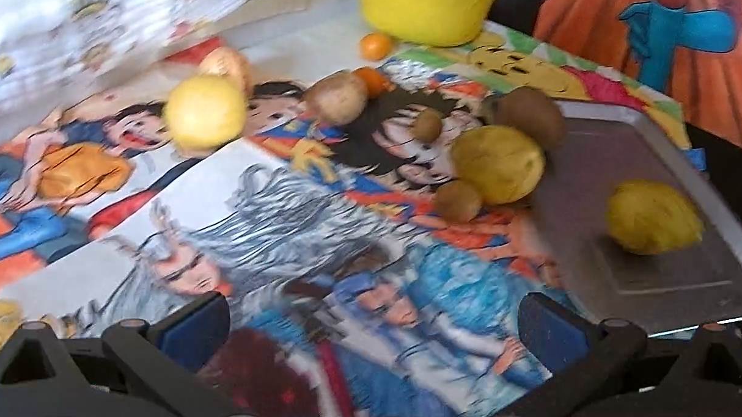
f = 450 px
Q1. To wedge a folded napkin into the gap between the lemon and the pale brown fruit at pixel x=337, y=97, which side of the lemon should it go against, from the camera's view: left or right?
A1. right

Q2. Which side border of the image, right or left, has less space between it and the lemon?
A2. left

